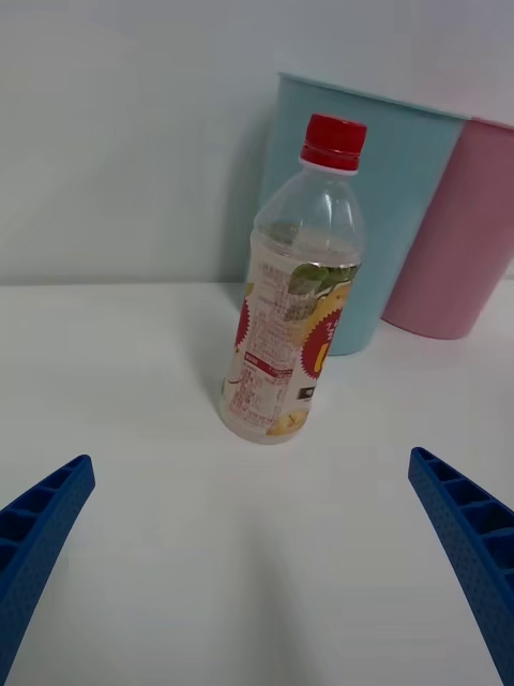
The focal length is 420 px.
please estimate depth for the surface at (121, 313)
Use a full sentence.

The distance from the camera to the surface at (121, 313) is 16.1 inches.

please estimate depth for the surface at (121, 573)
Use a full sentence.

The distance from the camera to the surface at (121, 573) is 8.0 inches.

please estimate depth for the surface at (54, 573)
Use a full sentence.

The distance from the camera to the surface at (54, 573) is 7.8 inches.

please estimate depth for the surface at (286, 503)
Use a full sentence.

The distance from the camera to the surface at (286, 503) is 10.2 inches.

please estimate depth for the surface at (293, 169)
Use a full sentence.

The distance from the camera to the surface at (293, 169) is 13.3 inches.

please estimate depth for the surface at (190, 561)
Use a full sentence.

The distance from the camera to the surface at (190, 561) is 8.5 inches.

